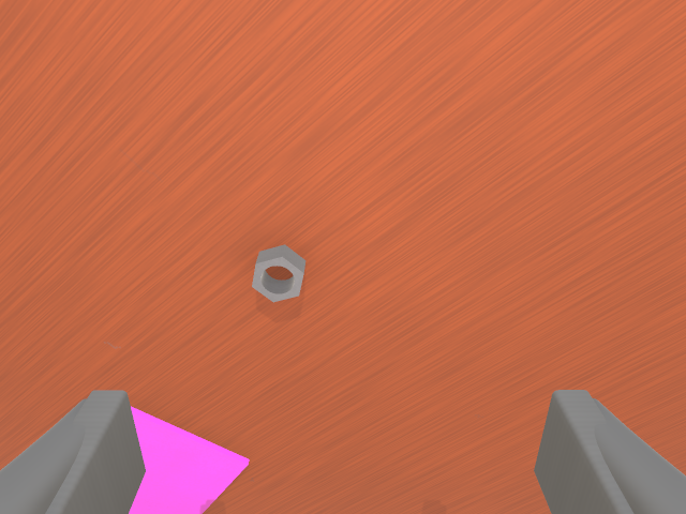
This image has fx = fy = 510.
please estimate depth for the tile at column 180, row 469
Use millimetres. -> 183 millimetres.
How far away from the viewer does the nut at column 273, row 285 sit, in millimetres? -> 141 millimetres.
Could you tell me how far apart the tile at column 180, row 469 and the nut at column 273, row 285 really are, in millimetres? -> 88 millimetres.
From this vantage point, how far off is the surface at column 150, row 151, in millimetres? -> 126 millimetres.
Depth to the surface at column 564, row 333, please. Use millimetres. -> 153 millimetres.
Which one's further back, the surface at column 332, row 362 or the surface at column 59, row 166? -> The surface at column 332, row 362.
How far is the surface at column 333, row 419 from where the picture was taken, in millimetres? -> 172 millimetres.
